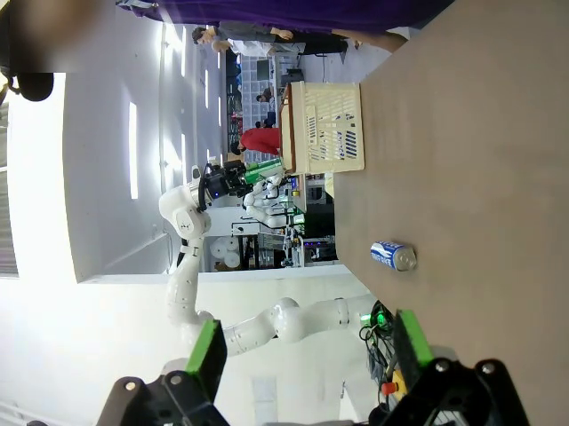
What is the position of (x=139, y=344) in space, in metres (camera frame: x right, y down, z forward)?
(-0.740, 0.649, 1.534)

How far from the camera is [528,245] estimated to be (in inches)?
11.28

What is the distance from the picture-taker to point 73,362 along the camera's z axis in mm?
1544

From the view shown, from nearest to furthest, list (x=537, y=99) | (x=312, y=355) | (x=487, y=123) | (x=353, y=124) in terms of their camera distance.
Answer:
(x=537, y=99), (x=487, y=123), (x=353, y=124), (x=312, y=355)

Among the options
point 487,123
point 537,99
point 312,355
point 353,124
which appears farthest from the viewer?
point 312,355

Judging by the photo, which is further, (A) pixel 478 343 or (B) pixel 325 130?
(B) pixel 325 130

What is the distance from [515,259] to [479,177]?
124 mm

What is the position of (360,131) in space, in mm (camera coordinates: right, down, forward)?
(215, -239, 809)

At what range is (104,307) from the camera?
1.549 meters

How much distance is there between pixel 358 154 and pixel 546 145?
58.4cm

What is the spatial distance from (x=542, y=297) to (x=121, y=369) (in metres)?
1.876

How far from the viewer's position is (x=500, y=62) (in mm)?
286

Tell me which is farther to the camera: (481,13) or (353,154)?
(353,154)

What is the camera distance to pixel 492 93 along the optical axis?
0.317 metres

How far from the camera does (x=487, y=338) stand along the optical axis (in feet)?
1.190

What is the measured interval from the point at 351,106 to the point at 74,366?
198.6 cm

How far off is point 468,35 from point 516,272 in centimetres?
31.6

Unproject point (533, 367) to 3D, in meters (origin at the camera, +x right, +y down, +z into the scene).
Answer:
(0.293, 0.166, 0.258)

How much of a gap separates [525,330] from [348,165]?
61.4cm

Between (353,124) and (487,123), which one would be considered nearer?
(487,123)

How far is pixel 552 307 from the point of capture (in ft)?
0.794

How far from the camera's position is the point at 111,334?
60.70 inches

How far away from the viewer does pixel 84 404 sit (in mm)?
1539
